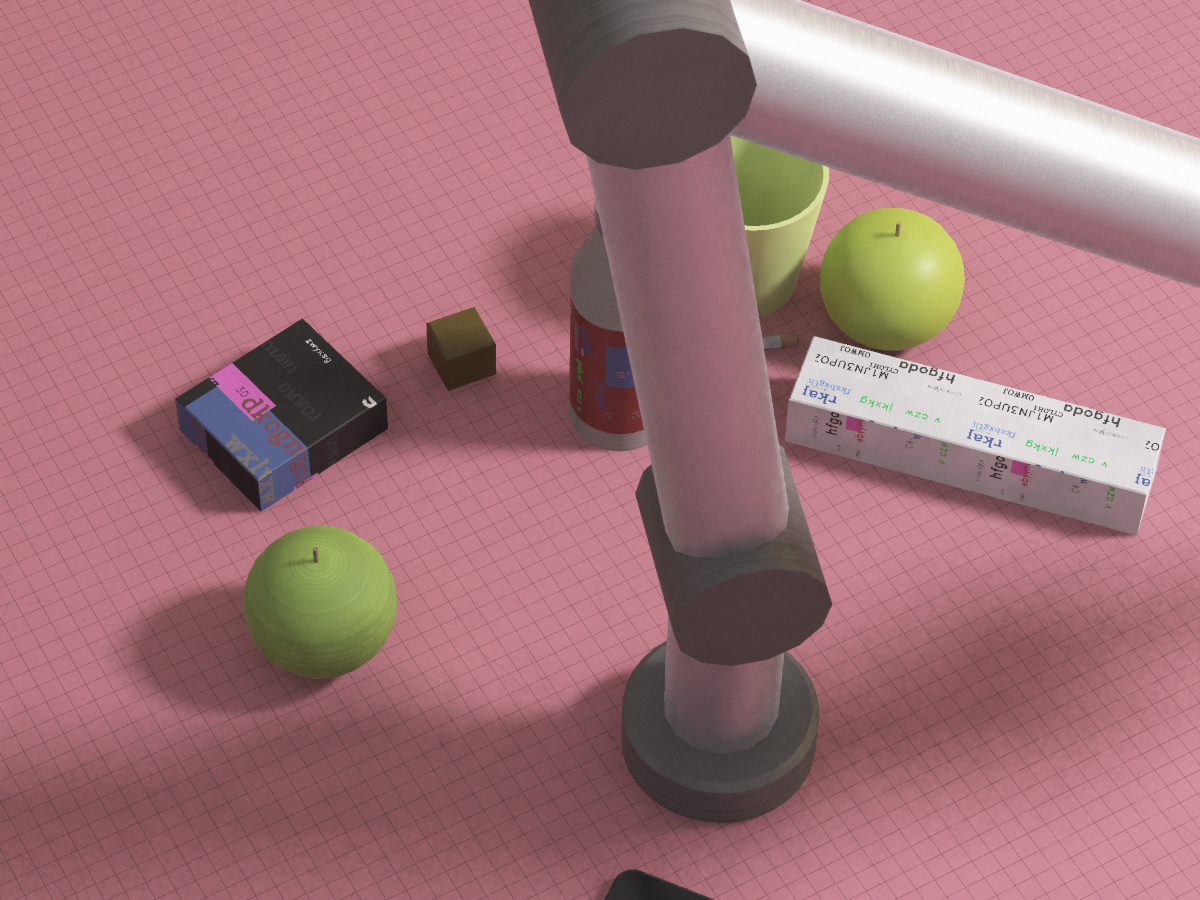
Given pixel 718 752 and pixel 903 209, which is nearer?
pixel 718 752

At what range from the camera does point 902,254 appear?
1.799 meters

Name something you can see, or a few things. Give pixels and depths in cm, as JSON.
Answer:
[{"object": "box", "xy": [974, 435], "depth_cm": 176.8}]

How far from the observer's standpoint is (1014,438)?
1.767m

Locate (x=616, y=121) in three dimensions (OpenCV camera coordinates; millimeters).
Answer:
(6, -121, 1259)

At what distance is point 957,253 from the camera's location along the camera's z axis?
182.2 cm

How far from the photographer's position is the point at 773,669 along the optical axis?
1.610 metres

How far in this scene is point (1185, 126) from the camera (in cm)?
195.3

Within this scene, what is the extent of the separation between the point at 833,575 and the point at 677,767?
0.544ft

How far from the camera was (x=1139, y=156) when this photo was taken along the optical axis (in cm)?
133.2

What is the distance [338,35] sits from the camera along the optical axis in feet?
6.526

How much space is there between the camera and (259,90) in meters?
1.962

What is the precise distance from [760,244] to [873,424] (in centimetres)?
11.4

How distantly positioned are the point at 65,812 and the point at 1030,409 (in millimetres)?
536

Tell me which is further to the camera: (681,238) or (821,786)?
(821,786)

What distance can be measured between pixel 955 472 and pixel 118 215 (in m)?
0.491

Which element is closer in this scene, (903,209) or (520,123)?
(903,209)

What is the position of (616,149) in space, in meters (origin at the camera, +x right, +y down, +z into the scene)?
(0.006, -0.112, 1.271)
